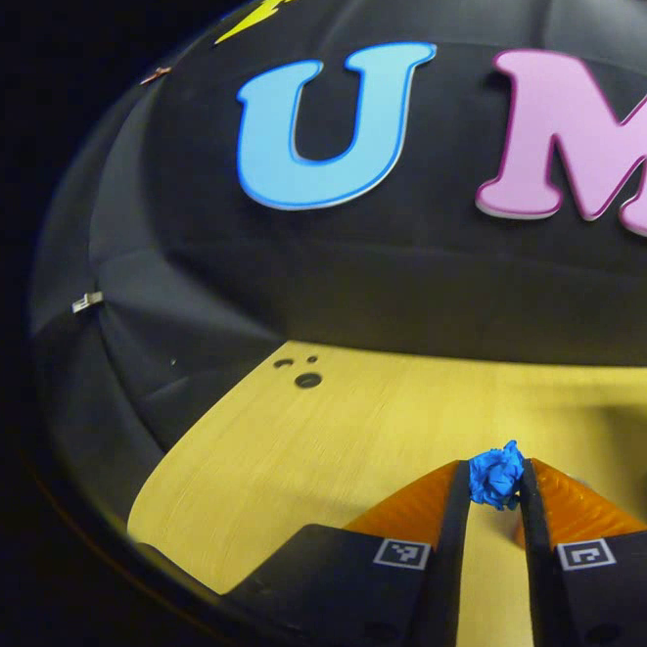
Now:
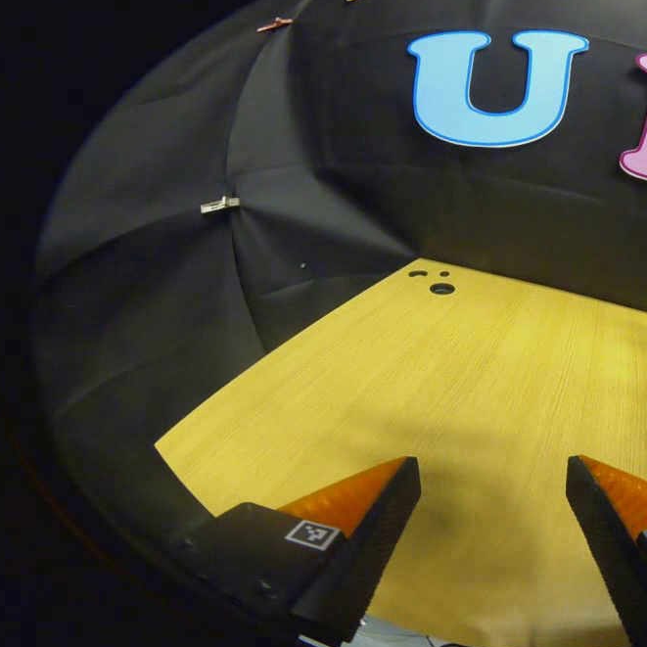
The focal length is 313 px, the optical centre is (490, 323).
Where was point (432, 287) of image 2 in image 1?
[297, 379]
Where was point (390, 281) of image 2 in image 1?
[255, 375]
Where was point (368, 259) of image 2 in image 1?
[237, 348]
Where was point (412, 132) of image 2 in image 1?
[242, 198]
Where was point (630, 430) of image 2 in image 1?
hidden
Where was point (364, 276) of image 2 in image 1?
[235, 368]
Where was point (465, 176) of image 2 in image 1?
[302, 245]
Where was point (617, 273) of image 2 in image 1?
[499, 332]
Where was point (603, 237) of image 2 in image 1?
[472, 294]
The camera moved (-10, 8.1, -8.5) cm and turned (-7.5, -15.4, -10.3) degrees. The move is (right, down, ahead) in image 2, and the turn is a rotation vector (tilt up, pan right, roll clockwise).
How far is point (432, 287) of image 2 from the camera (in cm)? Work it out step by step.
Match in image 1: (297, 379)
Lens distortion: too large to triangulate
Estimated depth ≈ 68.8 cm
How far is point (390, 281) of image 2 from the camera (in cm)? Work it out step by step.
Match in image 1: (255, 375)
Lens distortion: too large to triangulate
Estimated depth ≈ 69.6 cm
